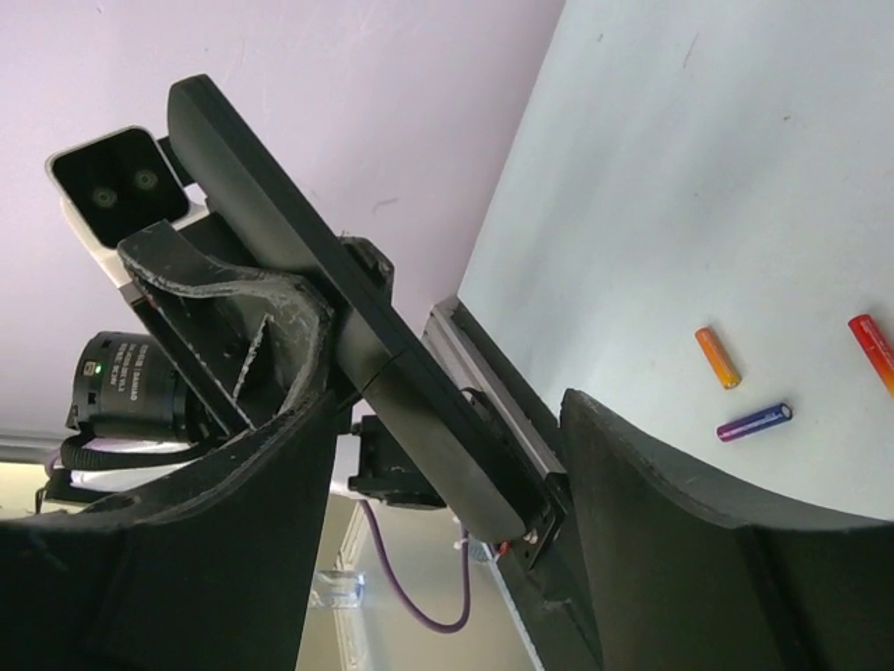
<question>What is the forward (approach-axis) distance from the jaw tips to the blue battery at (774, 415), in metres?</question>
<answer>The blue battery at (774, 415): 0.074 m.</answer>
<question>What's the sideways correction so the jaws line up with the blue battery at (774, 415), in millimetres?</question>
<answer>My estimate is 178 mm right.</answer>
